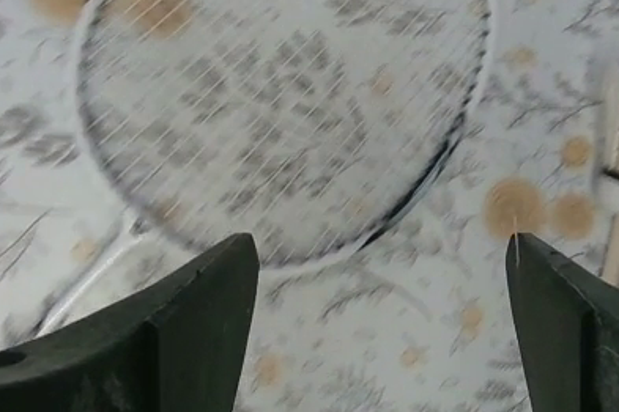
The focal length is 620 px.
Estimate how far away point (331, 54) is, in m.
0.33
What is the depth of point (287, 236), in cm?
32.2
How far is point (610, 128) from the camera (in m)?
0.38
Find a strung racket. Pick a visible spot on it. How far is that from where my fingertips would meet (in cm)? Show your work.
Where the fingertips would meet: at (376, 250), depth ≈ 14.9 cm
Strung racket: at (281, 65), depth ≈ 32.4 cm
Forward = object depth - fingertip depth = 32.4 - 14.9 = 17.5 cm
Right of the fingertips ≈ -5.2 cm
Down from the fingertips ≈ -7.5 cm
Total distance = √(forward² + right² + down²) = √(17.5² + (-5.2)² + (-7.5)²) = 19.7 cm
